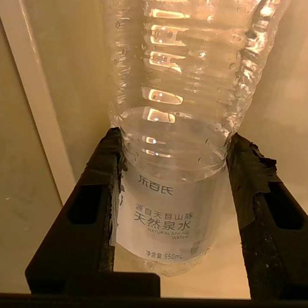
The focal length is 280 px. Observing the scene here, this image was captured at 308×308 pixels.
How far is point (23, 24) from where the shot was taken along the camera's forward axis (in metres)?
0.110

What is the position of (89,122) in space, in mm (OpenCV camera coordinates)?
(-38, -18, 159)

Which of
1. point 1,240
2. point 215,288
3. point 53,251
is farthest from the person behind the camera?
point 215,288

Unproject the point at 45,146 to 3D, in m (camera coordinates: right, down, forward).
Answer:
(-0.056, -0.004, 0.140)

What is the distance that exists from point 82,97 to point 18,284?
101mm

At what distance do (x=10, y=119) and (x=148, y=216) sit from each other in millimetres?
76

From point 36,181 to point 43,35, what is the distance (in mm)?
72

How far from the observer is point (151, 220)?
0.422 ft

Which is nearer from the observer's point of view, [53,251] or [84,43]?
[53,251]

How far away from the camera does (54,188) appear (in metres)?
0.159

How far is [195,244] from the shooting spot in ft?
0.464

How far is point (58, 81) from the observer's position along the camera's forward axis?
13.0cm

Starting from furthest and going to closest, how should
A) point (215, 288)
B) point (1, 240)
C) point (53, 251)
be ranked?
point (215, 288) → point (1, 240) → point (53, 251)

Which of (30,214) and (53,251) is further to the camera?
(30,214)

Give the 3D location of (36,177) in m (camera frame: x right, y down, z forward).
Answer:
(-0.061, 0.012, 0.142)

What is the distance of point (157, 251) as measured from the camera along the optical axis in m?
0.139

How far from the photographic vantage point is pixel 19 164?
5.10 inches

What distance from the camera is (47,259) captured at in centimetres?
6.5

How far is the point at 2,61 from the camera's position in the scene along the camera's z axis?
0.114 m

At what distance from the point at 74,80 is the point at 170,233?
0.300ft

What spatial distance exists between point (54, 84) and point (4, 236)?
7.3cm

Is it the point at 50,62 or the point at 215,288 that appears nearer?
the point at 50,62
